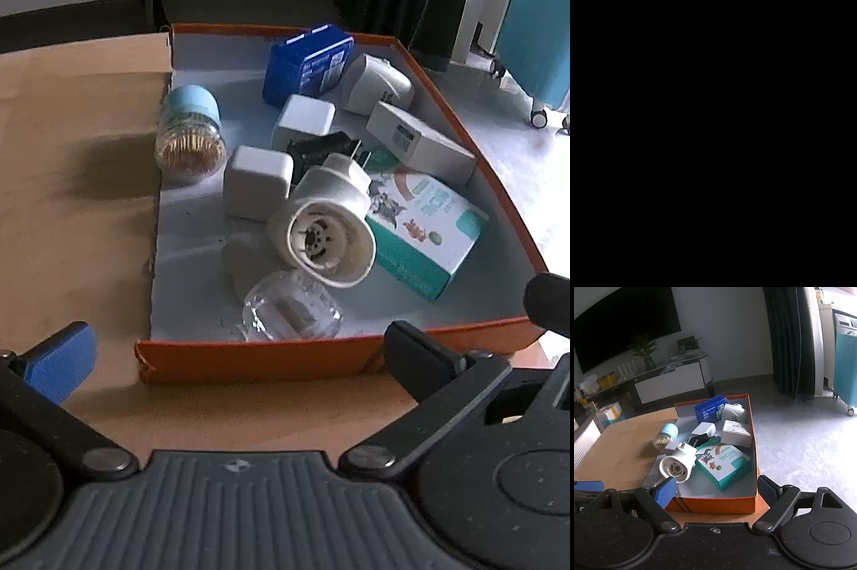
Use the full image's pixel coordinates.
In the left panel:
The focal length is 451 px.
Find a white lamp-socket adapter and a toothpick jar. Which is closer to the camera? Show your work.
White lamp-socket adapter: pixel (324, 228), depth ≈ 23.1 cm
Toothpick jar: pixel (190, 132), depth ≈ 28.7 cm
Comparison: 23.1 < 28.7
Answer: white lamp-socket adapter
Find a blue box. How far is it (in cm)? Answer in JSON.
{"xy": [306, 63], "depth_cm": 33.7}
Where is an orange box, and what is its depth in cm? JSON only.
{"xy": [261, 359], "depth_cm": 19.3}
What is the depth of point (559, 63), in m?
0.99
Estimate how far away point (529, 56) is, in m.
1.12
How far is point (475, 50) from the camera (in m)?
1.48
